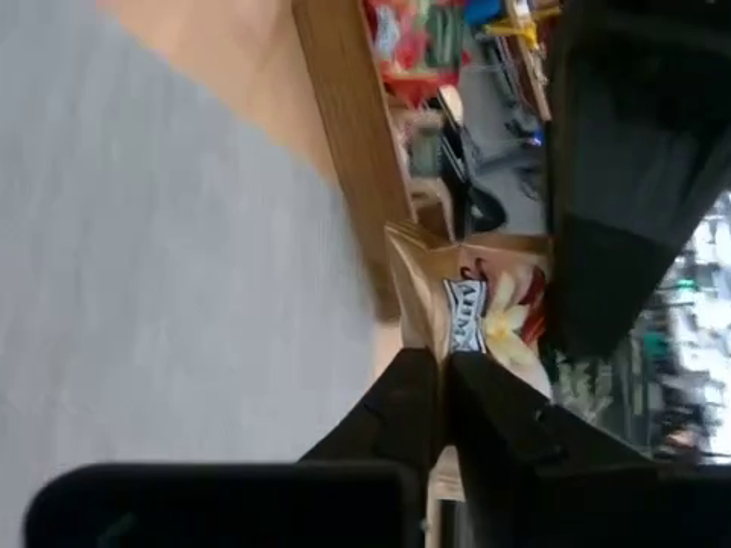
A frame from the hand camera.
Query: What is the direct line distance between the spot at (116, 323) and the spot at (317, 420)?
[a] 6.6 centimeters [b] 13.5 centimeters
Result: [b] 13.5 centimeters
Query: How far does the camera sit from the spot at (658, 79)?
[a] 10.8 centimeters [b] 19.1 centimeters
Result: [a] 10.8 centimeters
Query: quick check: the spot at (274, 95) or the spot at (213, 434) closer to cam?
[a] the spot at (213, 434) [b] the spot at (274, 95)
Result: [a] the spot at (213, 434)
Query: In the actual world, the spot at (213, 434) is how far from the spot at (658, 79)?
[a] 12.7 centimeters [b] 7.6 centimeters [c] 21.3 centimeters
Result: [c] 21.3 centimeters
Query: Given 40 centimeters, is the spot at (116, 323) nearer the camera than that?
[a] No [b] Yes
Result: [b] Yes
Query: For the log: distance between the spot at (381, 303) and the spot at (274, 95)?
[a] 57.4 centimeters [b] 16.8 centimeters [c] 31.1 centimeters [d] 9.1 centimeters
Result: [b] 16.8 centimeters
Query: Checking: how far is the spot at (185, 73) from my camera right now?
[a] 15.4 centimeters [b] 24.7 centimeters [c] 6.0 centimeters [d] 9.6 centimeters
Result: [b] 24.7 centimeters
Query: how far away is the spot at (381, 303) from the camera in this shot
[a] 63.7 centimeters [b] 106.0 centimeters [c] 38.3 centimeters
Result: [c] 38.3 centimeters
